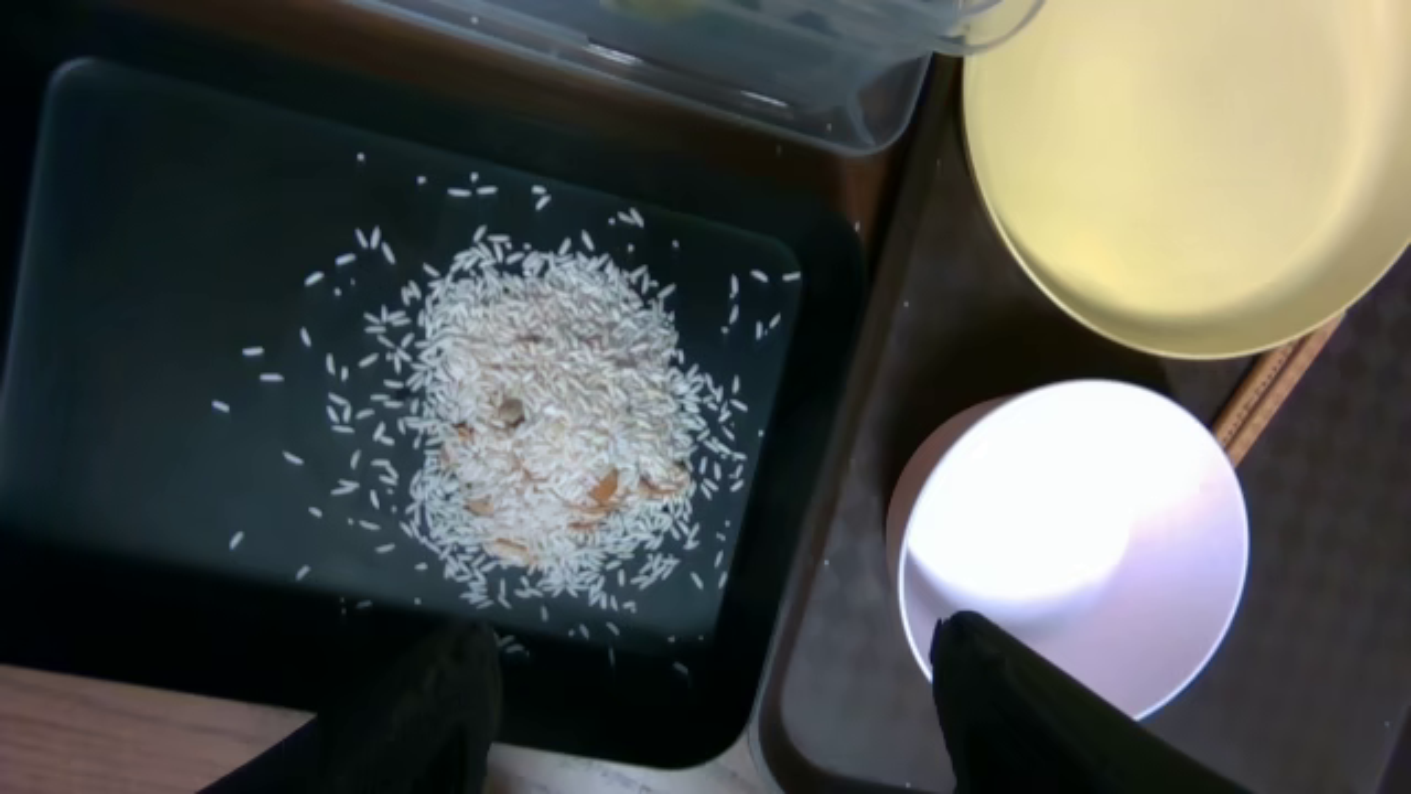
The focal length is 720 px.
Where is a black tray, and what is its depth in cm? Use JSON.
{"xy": [128, 609], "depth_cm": 23.8}
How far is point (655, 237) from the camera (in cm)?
24.6
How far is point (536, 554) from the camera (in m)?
0.25
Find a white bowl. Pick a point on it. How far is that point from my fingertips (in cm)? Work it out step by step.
Where the fingertips would meet: pixel (703, 652), depth ≈ 9.5 cm
White bowl: pixel (1070, 526), depth ≈ 27.4 cm
Forward = object depth - fingertip depth = 27.4 - 9.5 = 17.9 cm
Right of the fingertips ≈ 13.9 cm
Down from the fingertips ≈ 1.5 cm
Total distance = √(forward² + right² + down²) = √(17.9² + 13.9² + 1.5²) = 22.7 cm
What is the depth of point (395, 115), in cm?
21.9
